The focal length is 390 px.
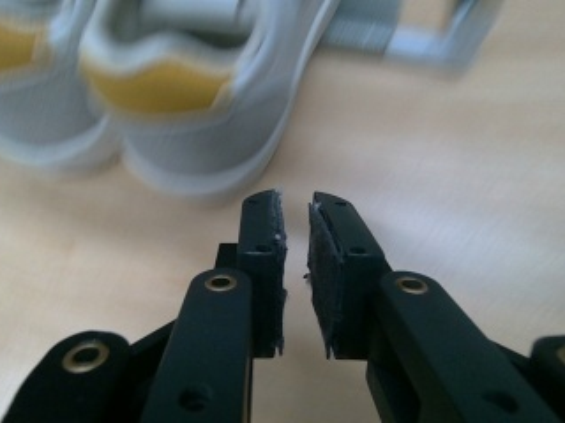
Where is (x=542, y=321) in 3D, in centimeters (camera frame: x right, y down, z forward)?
(8.5, 3.6, 13.0)

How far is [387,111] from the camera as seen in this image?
6.35 inches

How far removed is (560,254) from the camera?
138 millimetres

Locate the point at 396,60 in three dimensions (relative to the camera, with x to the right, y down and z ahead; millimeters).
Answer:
(50, -66, 170)

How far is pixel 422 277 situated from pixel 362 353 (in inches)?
0.79

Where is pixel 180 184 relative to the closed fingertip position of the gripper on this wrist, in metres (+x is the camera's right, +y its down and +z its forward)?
(-0.041, -0.017, 0.031)

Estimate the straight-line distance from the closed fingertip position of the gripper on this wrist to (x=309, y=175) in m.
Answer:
0.045

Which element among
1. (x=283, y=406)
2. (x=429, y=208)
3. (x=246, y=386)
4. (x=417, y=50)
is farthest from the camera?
(x=417, y=50)

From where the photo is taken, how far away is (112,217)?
147 mm

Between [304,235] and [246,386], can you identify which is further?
[304,235]

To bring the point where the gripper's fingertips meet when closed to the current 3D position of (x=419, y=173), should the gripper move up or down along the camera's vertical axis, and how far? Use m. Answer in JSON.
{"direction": "up", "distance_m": 0.021}

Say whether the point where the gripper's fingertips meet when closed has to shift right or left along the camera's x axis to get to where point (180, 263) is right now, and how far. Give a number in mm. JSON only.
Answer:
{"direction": "left", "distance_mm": 40}

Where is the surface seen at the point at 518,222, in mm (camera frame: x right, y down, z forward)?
(85, 4, 143)

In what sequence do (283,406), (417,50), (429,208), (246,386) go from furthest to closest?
(417,50) > (429,208) > (283,406) > (246,386)

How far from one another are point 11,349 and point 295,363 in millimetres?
100

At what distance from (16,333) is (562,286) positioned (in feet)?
0.624

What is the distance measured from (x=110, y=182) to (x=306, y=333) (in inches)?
3.82

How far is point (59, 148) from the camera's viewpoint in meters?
0.144

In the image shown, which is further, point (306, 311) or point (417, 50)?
point (417, 50)

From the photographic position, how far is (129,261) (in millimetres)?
140

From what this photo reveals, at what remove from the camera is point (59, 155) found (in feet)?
0.480

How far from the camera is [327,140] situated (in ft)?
0.515

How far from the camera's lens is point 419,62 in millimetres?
169

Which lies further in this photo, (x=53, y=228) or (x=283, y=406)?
(x=53, y=228)

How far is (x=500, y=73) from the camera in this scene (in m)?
0.167

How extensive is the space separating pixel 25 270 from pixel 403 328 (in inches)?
5.51

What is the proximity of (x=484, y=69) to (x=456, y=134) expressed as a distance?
0.036 meters
